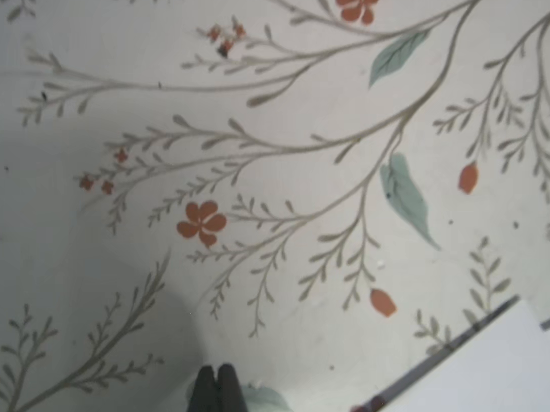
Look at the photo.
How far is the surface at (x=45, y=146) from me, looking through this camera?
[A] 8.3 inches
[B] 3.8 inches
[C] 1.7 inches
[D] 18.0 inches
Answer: B
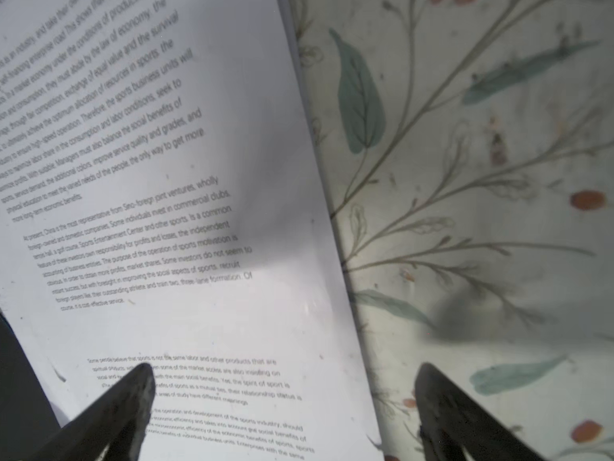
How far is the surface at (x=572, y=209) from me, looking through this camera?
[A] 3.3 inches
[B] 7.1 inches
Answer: A
